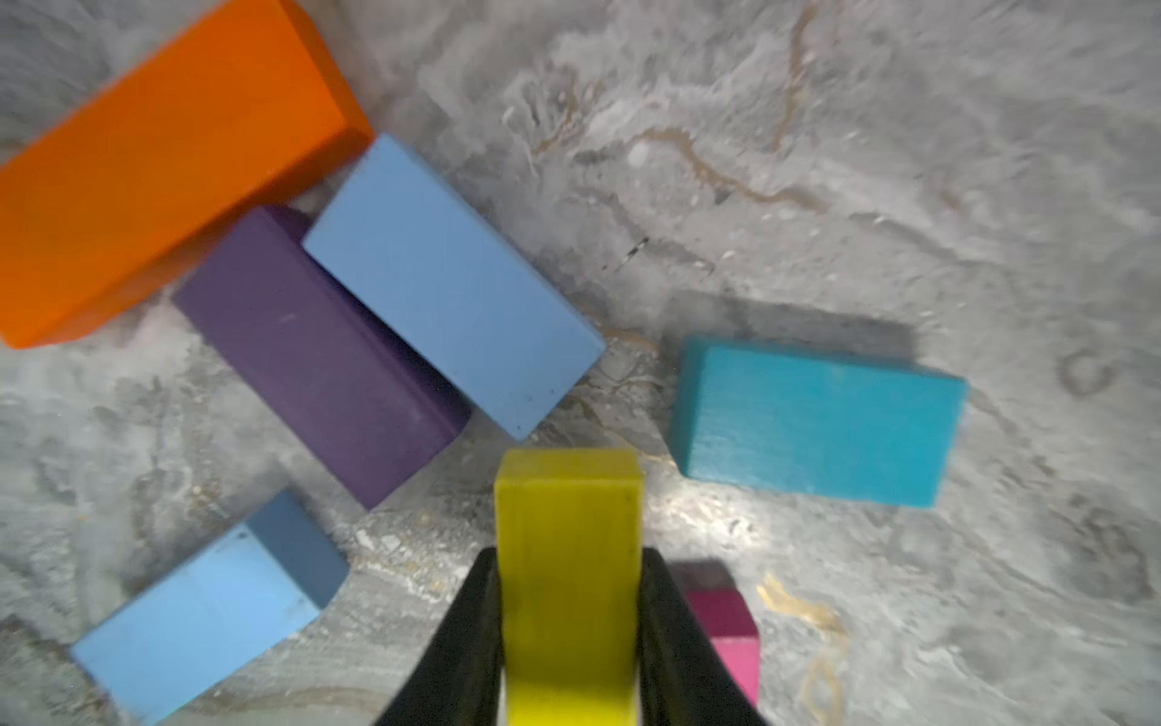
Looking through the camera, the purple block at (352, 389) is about 8.7 centimeters away.
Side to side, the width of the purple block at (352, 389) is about 2.9 centimeters.
